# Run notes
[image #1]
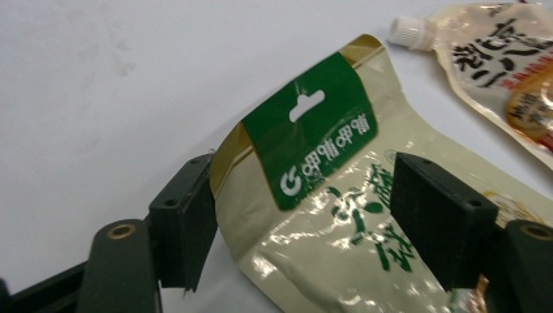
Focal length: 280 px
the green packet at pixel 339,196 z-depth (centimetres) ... 14.1
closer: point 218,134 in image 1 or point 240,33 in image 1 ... point 218,134 in image 1
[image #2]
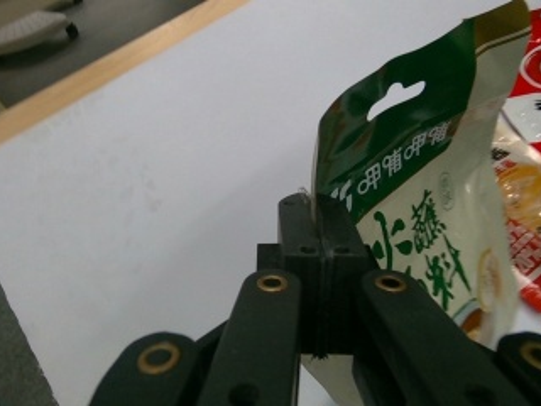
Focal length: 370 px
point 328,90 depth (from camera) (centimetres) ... 35.2
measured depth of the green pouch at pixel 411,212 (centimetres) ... 15.4
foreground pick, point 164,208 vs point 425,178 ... point 425,178
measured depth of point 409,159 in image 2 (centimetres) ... 14.1
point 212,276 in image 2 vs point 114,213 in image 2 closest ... point 212,276 in image 2
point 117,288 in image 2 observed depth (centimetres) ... 25.8
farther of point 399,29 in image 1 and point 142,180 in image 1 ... point 399,29 in image 1
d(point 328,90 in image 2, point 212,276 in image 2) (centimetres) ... 21.0
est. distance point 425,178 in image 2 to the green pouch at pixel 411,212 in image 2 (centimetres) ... 1.6
